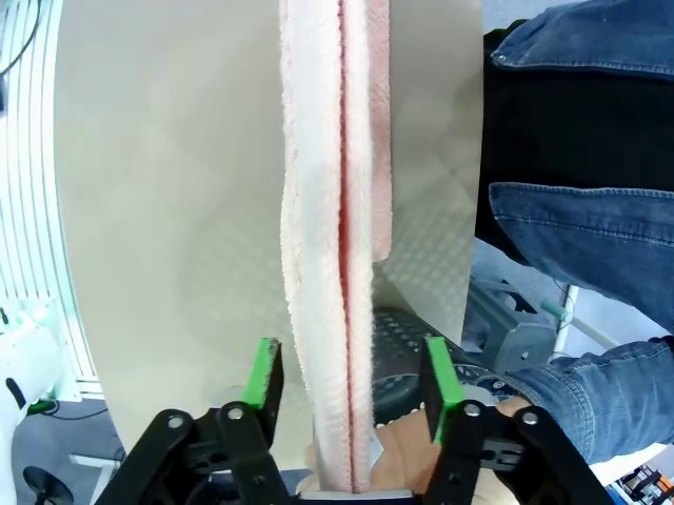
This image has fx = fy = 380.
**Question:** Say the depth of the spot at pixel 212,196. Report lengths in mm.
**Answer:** 466

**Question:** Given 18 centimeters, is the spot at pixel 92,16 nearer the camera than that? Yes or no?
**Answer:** no

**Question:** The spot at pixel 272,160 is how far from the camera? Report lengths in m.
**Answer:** 0.466

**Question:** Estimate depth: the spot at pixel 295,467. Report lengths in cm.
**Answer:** 62.8

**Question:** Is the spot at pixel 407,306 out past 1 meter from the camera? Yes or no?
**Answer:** no

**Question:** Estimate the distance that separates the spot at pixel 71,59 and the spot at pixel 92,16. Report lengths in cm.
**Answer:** 6.6

